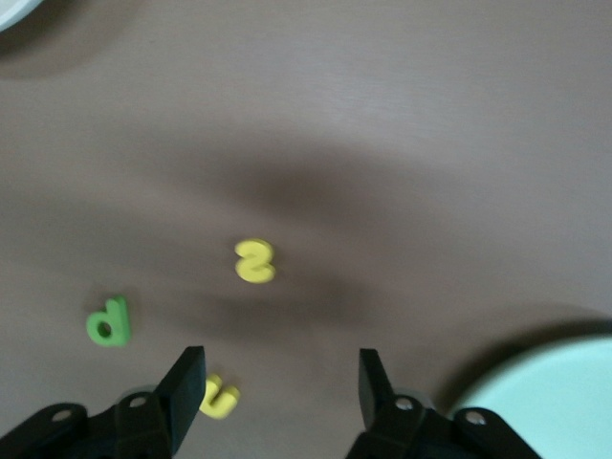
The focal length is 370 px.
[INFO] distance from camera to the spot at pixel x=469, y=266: 213 millimeters
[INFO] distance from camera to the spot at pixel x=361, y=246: 215 millimeters
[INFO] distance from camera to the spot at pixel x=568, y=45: 183 millimeters
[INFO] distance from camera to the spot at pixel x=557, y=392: 219 millimeters
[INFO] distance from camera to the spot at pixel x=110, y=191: 218 millimeters
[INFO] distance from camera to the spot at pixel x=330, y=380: 238 millimeters
